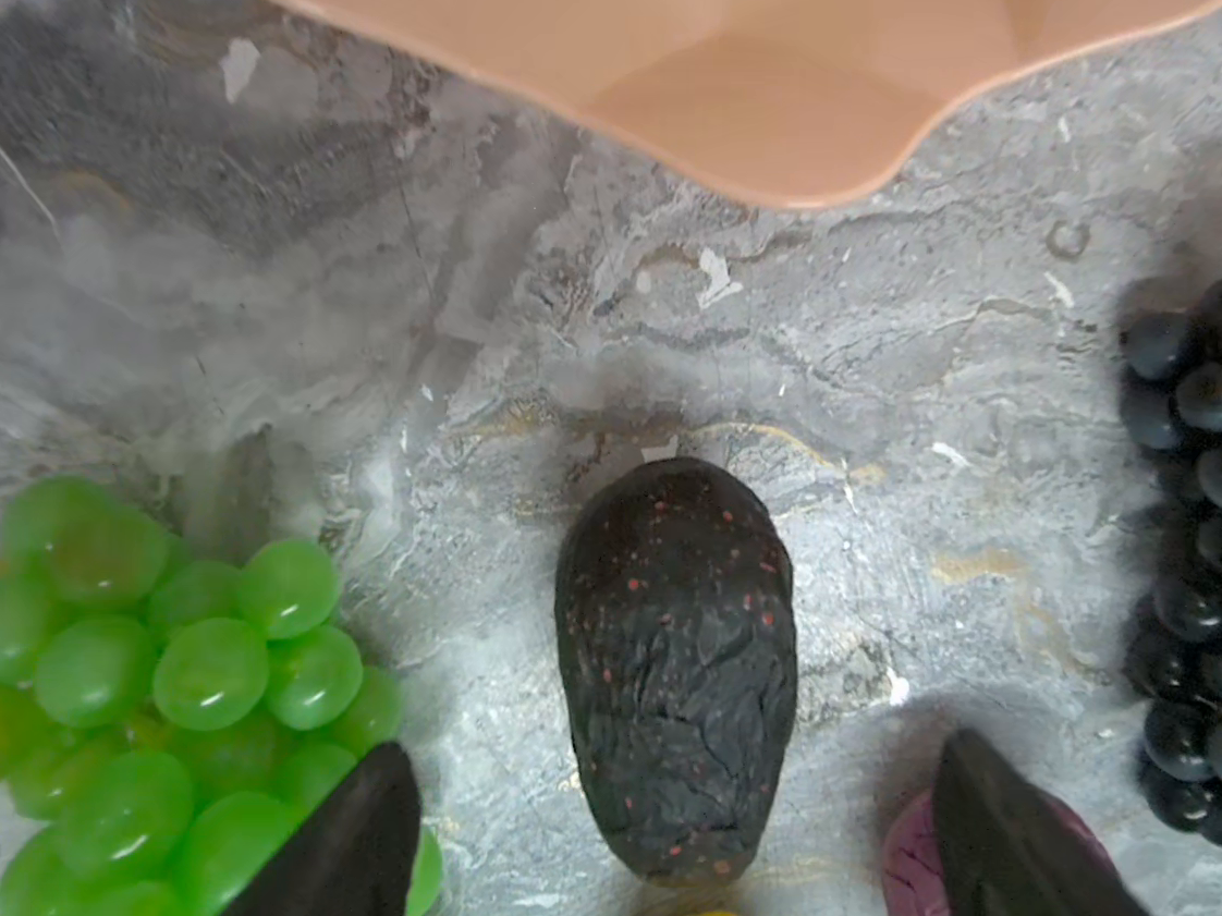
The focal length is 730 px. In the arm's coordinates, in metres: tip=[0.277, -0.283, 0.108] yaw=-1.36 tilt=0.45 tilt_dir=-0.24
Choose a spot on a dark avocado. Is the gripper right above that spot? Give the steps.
Dark avocado: at (676, 626)
Going straight down, the gripper lands at: (614, 624)
Gap right in the picture: about 0.011 m
Gap up in the picture: about 0.000 m
Picture right, in the arm's axes = (cos(yaw), sin(yaw)) = (cos(-1.36), sin(-1.36)) = (0.209, -0.978)
Picture up, in the arm's axes = (-sin(yaw), cos(yaw)) = (0.978, 0.209)
Move = gap right * picture right + gap up * picture up = 0.011 * (0.209, -0.978) + 0.000 * (0.978, 0.209) = (0.002, -0.011) m
Target = tip + move = (0.277, -0.283) + (0.002, -0.011) = (0.279, -0.294) m
Distance to move = sqrt(0.002^2 + (-0.011)^2) = 0.011 m
Lined up (within 0.02 m)? 0.011 < 0.02, so yes
